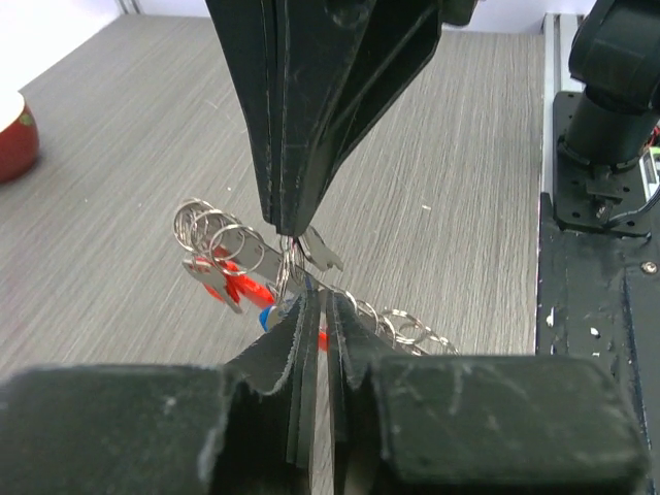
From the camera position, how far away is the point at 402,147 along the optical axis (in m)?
0.42

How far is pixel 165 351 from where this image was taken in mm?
302

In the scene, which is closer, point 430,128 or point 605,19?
point 605,19

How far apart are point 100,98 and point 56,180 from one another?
0.542ft

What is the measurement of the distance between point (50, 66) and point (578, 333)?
0.78 meters

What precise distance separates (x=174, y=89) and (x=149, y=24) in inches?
9.70

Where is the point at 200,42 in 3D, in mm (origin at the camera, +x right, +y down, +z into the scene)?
(-202, -321, 624)

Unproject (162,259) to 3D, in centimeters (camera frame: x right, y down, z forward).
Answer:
(-14.9, 0.9, 35.7)

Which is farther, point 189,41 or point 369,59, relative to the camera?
point 189,41

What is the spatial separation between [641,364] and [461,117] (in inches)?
11.60

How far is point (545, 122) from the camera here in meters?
0.43

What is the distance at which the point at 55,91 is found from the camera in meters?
0.57

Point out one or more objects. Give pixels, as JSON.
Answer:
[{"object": "silvery key", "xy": [239, 266]}]

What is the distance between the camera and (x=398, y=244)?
1.125 ft

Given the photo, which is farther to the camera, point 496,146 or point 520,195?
point 496,146

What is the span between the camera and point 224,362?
0.29 meters

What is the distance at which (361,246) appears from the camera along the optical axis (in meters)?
0.35

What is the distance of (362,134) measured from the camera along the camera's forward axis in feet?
0.45
